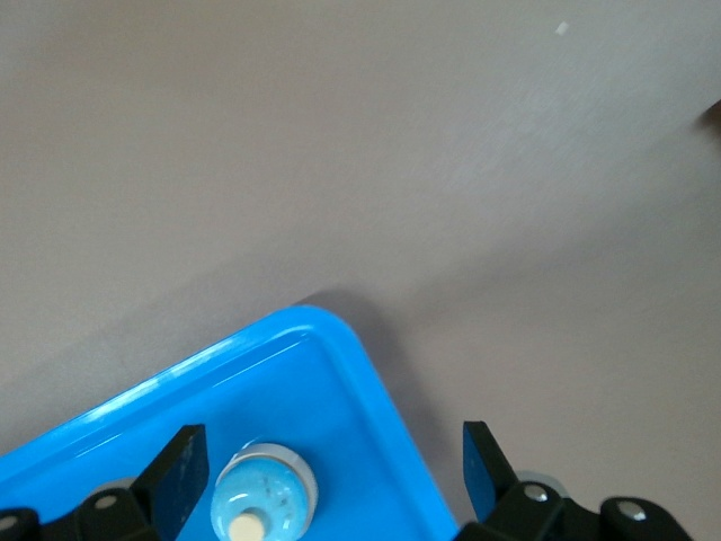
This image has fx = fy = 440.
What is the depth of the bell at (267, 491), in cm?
27.1
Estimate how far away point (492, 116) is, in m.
0.27
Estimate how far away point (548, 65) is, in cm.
26.0
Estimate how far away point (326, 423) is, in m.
0.28
